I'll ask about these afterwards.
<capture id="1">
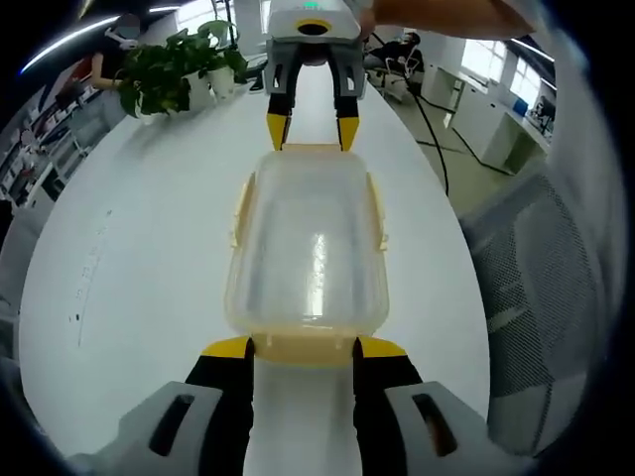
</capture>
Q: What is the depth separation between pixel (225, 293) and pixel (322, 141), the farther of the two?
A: 5.6 in
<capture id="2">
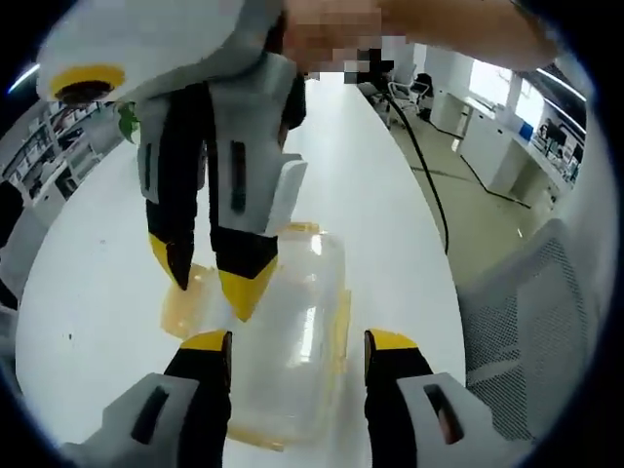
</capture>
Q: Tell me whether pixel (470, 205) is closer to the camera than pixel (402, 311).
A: No
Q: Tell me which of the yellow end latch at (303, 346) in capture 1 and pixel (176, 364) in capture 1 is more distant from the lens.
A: Pixel (176, 364) in capture 1
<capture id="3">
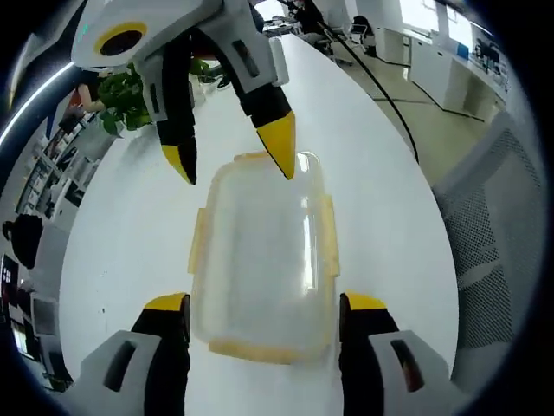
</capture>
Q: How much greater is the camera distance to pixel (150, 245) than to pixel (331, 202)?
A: 1.8 in
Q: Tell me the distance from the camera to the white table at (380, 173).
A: 8.3 in
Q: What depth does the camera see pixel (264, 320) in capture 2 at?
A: 7.8 in
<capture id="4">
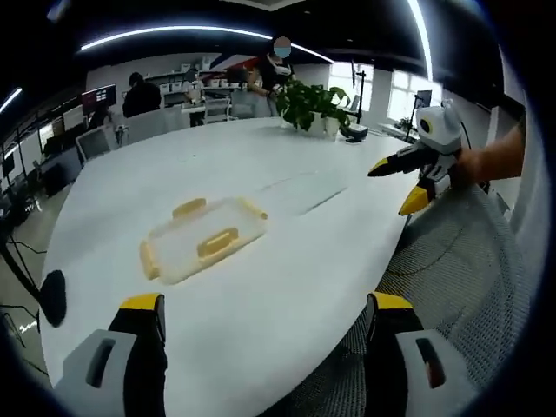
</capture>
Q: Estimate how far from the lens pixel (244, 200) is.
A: 13.4 in
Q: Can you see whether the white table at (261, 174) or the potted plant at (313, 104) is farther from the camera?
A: The potted plant
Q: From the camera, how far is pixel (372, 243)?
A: 10.4 in
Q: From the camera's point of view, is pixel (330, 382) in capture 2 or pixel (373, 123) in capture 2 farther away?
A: Pixel (373, 123) in capture 2
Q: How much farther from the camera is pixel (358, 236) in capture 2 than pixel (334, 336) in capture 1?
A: 6.2 in
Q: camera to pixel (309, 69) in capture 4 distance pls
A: 180.4 in
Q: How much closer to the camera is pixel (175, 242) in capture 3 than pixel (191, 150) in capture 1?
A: 3.8 in
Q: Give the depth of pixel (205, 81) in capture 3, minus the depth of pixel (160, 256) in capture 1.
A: 10.6 in
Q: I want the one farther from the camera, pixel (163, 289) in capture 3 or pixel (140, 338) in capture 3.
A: Pixel (163, 289) in capture 3
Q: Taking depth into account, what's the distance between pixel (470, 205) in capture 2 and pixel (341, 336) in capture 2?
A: 75.5 in
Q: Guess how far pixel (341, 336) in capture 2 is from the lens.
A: 7.4 in
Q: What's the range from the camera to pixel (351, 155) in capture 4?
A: 25.5 in
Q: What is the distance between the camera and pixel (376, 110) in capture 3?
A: 10.8 in
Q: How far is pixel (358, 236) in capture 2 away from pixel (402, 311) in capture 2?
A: 4.4 in
